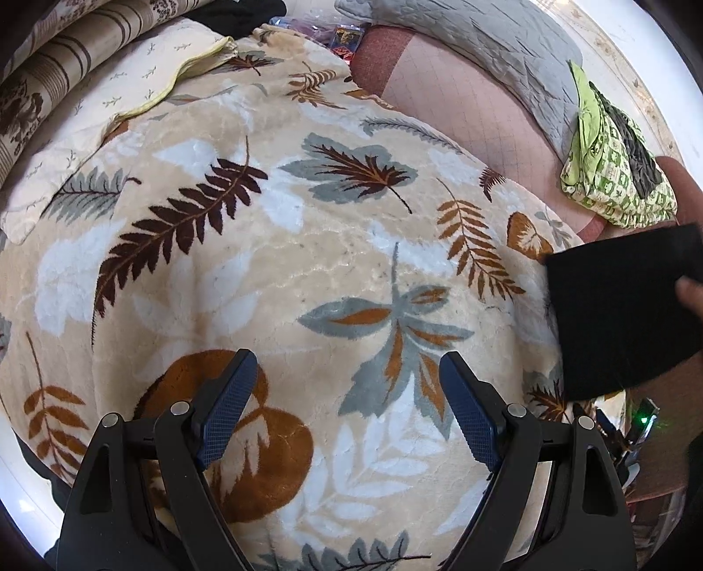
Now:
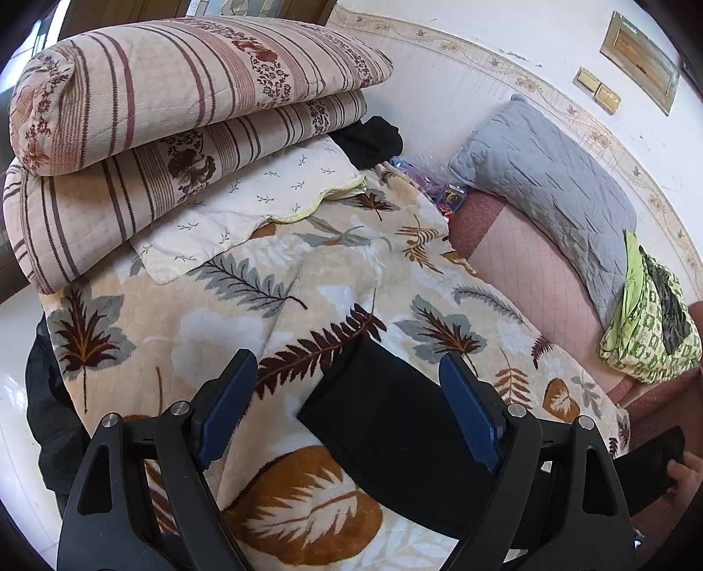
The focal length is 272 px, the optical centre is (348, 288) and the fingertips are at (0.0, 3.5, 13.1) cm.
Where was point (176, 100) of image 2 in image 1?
out of view
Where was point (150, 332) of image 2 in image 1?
[17, 298]
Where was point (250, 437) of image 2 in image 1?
[103, 369]
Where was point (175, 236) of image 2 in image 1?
[25, 188]
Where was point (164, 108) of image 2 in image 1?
out of view
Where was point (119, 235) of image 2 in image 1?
out of view
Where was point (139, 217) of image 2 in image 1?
out of view
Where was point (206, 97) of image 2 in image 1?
out of view
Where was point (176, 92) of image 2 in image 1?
out of view
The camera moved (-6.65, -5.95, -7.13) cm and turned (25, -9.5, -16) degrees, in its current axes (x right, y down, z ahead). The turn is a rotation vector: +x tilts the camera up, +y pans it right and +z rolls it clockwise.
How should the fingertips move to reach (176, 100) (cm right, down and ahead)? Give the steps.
Same point in image 1: out of view, so can't triangulate
Estimated depth ≈ 14.3 cm
Right of the camera ≈ -13.5 cm
Down from the camera ≈ -14.8 cm
From the fingertips = (right, down, depth) - fingertips = (-13.5, -14.8, 14.3) - (0.0, 3.5, 13.1) = (-13.5, -18.3, 1.2) cm
Between the fingers? no
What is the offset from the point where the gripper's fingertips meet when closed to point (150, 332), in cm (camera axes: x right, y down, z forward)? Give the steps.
Same point in image 1: (17, 298)
Lens distortion: too large to triangulate
Estimated depth ≈ 20.8 cm
Right of the camera ≈ -19.0 cm
Down from the camera ≈ 4.2 cm
From the fingertips = (right, down, depth) - fingertips = (-19.0, 4.2, 20.8) - (0.0, 3.5, 13.1) = (-19.0, 0.7, 7.7) cm
Between the fingers? no
